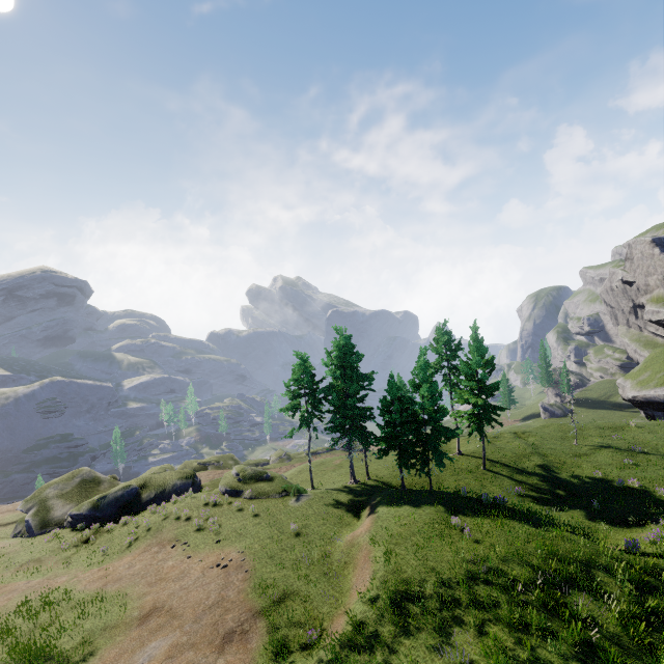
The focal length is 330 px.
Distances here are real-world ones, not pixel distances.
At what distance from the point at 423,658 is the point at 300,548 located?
34.6 ft

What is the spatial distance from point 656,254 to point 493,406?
192ft

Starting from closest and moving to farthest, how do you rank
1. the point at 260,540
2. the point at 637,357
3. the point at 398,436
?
the point at 260,540
the point at 398,436
the point at 637,357

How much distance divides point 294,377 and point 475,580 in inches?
762

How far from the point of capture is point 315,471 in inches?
1411

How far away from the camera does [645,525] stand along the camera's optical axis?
19625mm

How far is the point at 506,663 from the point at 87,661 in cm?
1754

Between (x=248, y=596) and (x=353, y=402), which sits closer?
(x=248, y=596)

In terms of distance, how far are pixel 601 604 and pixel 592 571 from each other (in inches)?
91.2

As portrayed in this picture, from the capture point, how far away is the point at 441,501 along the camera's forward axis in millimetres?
21078

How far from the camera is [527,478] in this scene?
93.1 ft

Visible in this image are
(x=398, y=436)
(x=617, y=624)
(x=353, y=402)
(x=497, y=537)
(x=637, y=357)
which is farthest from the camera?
(x=637, y=357)

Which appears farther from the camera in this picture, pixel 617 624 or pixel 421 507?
pixel 421 507

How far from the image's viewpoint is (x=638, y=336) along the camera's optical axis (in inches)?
2867

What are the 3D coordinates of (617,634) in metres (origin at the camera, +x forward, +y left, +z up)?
(11.73, -10.10, -10.68)

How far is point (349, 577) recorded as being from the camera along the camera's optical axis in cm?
1775

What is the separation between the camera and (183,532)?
24.7 meters

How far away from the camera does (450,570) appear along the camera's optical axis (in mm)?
15344

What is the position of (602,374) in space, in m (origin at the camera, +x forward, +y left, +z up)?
(79.06, -64.36, -10.01)

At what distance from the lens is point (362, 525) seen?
21.0 metres

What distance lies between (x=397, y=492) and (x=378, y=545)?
6747mm

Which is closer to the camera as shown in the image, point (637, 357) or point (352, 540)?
point (352, 540)

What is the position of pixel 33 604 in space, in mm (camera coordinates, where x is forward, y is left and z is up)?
(20203, 18151, -16573)
